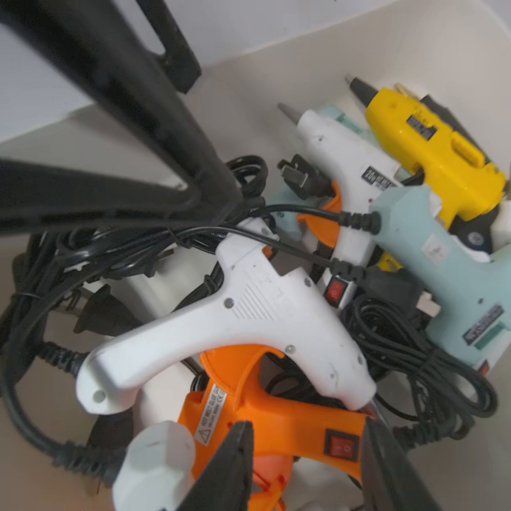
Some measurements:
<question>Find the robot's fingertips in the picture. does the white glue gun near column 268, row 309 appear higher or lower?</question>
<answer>higher</answer>
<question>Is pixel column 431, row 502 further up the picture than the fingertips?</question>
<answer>no</answer>
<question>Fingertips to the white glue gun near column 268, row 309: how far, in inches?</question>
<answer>approx. 1.9 inches</answer>
